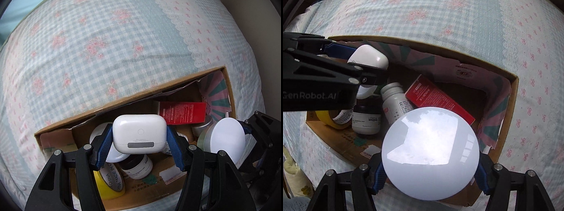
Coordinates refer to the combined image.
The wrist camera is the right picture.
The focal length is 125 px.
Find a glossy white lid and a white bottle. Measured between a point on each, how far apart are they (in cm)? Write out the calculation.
Glossy white lid: pixel (430, 153), depth: about 7.9 cm
White bottle: pixel (397, 103), depth: about 18.3 cm
Offset in the image plane: about 6.2 cm
Depth offset = 18.3 - 7.9 = 10.4 cm
Distance = sqrt(offset in the image plane^2 + depth offset^2) = sqrt(6.2^2 + 10.4^2) = 12.1 cm
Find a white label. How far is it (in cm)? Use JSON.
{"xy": [367, 121], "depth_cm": 18.4}
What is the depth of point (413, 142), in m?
0.082
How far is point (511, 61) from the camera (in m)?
0.193
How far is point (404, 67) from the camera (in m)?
0.214
